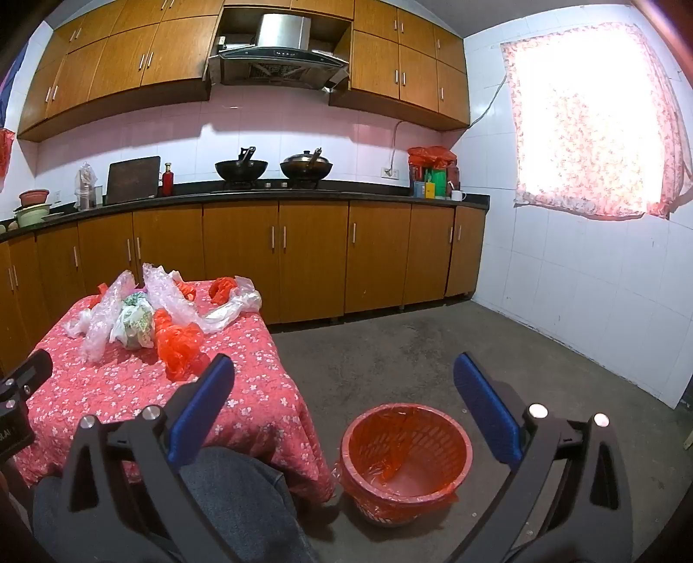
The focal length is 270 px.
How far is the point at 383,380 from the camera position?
1.127 metres

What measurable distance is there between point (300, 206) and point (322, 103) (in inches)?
41.43

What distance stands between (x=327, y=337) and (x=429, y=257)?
86.1 cm

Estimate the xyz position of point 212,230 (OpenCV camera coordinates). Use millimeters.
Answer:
(-645, -255, 1169)

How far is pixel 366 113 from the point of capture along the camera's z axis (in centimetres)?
184.6

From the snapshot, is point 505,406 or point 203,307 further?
point 203,307

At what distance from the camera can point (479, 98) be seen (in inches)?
64.91

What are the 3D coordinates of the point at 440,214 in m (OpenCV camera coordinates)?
(0.641, -0.461, 1.676)

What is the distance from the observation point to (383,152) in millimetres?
2002

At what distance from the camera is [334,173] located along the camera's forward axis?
1.895 m

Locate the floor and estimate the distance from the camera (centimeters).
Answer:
(432,347), 139.1 centimeters

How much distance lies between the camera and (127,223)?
3.149ft

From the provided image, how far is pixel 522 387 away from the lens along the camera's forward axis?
99.2 centimetres

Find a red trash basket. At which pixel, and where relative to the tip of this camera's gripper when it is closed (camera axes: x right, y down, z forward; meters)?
(404, 459), offset (0.162, 0.449, 0.470)

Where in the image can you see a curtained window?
(593,121)

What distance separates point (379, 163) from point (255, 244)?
4.248 ft

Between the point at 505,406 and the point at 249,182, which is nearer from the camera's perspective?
the point at 505,406

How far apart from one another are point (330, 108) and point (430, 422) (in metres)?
2.068

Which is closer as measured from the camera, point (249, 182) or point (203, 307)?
point (203, 307)

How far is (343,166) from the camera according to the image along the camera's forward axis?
1.906 metres
